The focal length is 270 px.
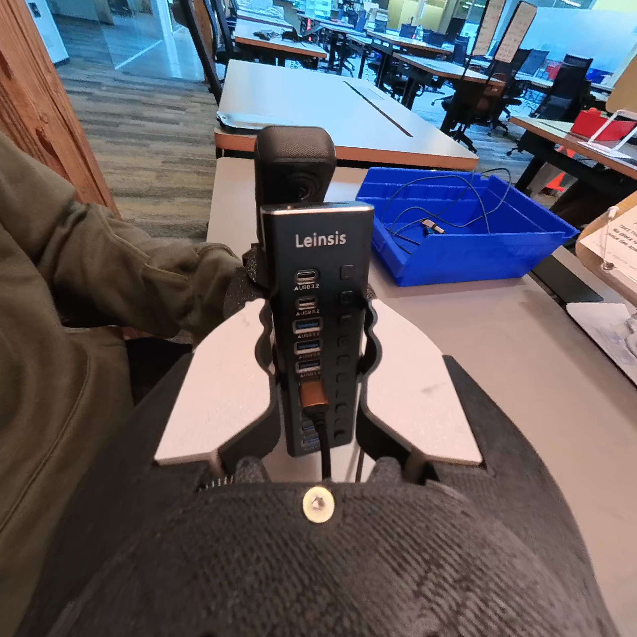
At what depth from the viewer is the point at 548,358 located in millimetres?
374

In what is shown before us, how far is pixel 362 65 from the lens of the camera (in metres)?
4.419

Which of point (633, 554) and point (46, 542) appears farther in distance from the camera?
point (633, 554)

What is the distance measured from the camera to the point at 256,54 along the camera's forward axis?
2373 mm

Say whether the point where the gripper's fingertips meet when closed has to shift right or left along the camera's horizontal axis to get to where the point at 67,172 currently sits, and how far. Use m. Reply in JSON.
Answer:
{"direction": "left", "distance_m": 0.565}

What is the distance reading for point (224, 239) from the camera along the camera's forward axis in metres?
0.444

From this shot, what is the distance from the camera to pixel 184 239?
1.572 metres

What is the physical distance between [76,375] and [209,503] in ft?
0.865

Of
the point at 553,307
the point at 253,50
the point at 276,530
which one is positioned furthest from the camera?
the point at 253,50

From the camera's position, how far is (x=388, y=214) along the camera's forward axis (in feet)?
1.772

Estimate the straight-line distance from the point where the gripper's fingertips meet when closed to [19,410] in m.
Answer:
0.242

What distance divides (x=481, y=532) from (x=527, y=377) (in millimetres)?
387

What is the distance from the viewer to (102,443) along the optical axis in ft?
0.760

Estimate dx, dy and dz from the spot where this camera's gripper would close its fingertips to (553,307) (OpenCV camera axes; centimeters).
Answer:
(39.8, -1.1, 30.8)

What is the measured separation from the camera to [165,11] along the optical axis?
154.41 inches

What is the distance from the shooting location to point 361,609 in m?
0.039

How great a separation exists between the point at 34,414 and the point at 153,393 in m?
0.216

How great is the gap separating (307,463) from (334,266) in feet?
0.648

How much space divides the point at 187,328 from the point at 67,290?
0.131 m

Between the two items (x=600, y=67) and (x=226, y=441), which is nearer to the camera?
(x=226, y=441)

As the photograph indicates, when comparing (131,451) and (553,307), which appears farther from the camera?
(553,307)

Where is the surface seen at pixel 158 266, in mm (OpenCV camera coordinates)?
(-158, -51, 263)

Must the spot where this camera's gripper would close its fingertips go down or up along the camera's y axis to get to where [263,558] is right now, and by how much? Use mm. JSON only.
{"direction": "down", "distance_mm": 47}

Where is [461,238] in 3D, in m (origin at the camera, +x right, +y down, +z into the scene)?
(0.193, -0.108, 0.360)

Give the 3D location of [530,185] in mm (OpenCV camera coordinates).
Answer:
(1753, -1095, 2208)

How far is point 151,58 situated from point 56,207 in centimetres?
581.9

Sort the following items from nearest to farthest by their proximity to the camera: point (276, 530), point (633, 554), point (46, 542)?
point (276, 530), point (46, 542), point (633, 554)
